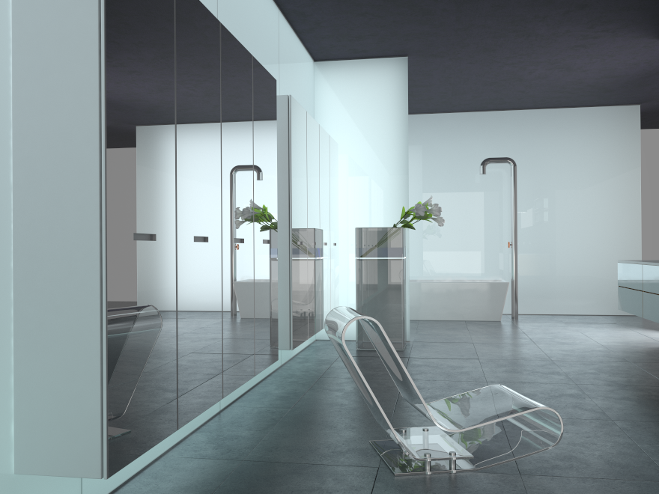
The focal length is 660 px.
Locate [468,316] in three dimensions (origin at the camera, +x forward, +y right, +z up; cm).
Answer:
(1125, 235, -117)

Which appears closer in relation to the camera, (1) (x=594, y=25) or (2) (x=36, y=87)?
(2) (x=36, y=87)

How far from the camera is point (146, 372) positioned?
2866 mm

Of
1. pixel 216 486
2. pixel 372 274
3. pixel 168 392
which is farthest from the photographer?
pixel 372 274

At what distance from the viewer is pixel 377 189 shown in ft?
29.0

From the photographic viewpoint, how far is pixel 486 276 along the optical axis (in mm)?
12361

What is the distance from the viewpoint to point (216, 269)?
377 cm

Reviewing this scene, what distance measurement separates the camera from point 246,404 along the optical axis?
17.3 feet

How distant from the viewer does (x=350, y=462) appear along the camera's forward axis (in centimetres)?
384

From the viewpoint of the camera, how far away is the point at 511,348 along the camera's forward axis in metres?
8.16

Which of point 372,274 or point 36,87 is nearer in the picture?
point 36,87

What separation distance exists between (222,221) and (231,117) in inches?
26.2

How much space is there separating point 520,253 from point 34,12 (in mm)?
10793

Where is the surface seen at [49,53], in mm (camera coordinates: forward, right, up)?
(2567, -1091, 753)

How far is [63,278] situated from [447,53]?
7.19 metres

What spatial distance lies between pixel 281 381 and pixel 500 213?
735 cm

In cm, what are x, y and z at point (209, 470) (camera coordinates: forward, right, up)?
(370, -67, -125)

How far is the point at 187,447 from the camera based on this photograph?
4.14 metres

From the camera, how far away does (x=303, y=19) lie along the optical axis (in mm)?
7383

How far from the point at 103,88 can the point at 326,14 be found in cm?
514

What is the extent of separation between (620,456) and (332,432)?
1777 millimetres

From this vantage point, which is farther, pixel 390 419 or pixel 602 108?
pixel 602 108

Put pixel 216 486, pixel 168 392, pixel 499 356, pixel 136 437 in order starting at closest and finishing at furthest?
pixel 136 437, pixel 168 392, pixel 216 486, pixel 499 356
